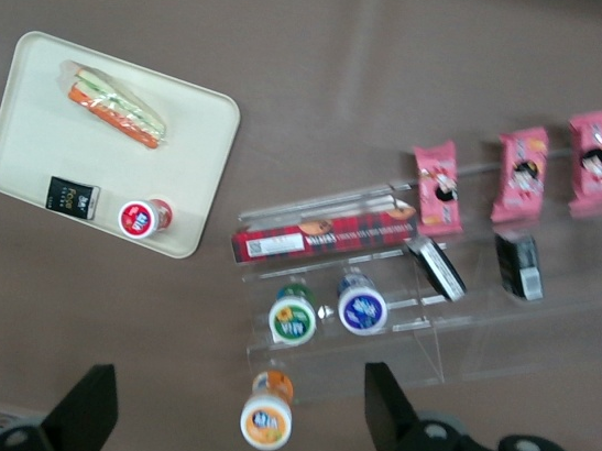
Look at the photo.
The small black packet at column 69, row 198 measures 5.0 cm across.
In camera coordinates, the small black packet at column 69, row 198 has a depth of 66.3 cm.
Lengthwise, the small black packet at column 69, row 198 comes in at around 7.6 cm.
